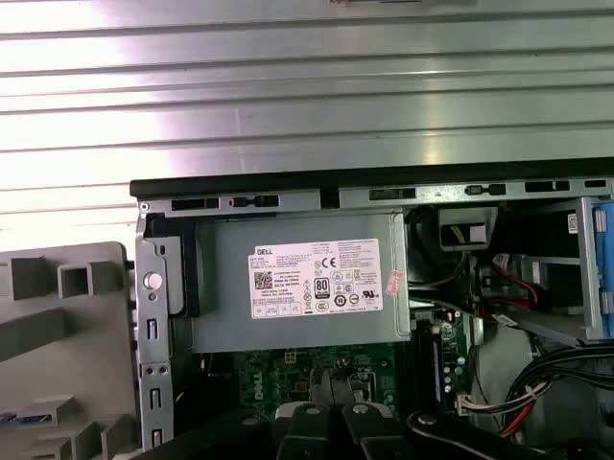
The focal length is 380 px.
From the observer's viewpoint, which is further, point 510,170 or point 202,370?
point 202,370

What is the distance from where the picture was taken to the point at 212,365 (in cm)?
29.9

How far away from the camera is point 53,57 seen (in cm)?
38.1

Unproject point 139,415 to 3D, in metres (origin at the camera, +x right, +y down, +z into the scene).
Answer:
(-0.164, 0.179, 0.373)

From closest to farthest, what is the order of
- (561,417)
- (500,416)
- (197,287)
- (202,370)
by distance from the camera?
(197,287) < (202,370) < (500,416) < (561,417)

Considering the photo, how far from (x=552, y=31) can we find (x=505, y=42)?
5.0 cm

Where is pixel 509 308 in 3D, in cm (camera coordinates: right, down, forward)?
(17.6, 6.3, 32.6)

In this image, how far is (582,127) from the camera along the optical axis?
388 millimetres

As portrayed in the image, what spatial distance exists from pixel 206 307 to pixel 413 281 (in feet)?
0.745

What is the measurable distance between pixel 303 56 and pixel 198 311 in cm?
29.0

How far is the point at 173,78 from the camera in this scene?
1.253ft

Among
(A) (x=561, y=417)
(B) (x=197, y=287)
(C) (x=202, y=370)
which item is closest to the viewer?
(B) (x=197, y=287)

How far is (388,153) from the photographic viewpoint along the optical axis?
0.386 metres

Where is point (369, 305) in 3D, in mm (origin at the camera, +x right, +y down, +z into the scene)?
(38, 41, 224)

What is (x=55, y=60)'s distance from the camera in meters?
0.381

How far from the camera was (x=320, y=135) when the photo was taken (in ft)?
1.261

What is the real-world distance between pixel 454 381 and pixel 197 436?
32.8cm

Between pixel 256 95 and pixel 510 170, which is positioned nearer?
pixel 510 170

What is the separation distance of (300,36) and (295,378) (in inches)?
13.36

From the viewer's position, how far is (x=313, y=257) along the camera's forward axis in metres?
0.224

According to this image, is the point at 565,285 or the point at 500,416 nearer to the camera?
the point at 565,285

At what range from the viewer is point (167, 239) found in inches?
8.28

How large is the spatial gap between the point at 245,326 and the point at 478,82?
34.2 centimetres
